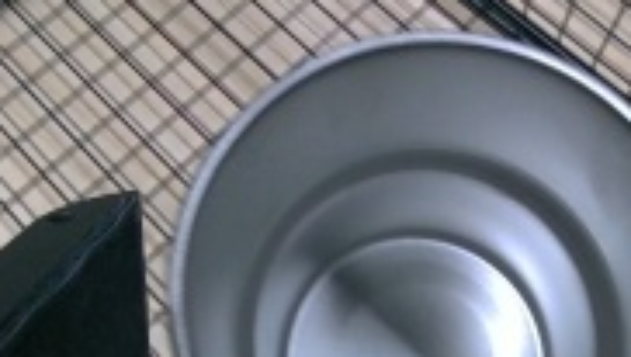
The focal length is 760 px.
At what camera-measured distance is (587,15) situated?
207mm

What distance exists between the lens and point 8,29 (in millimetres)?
235

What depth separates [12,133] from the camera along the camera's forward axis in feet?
0.73

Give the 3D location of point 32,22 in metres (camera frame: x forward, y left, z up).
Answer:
(0.236, 0.085, 0.048)

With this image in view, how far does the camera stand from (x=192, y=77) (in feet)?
0.74

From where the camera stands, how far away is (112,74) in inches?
8.98

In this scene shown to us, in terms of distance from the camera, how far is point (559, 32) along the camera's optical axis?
22.0cm

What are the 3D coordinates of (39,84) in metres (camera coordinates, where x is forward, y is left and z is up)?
(0.228, 0.081, 0.028)

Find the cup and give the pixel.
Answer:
(445, 292)

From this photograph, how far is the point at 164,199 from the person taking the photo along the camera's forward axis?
21.2cm

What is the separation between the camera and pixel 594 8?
0.733 ft
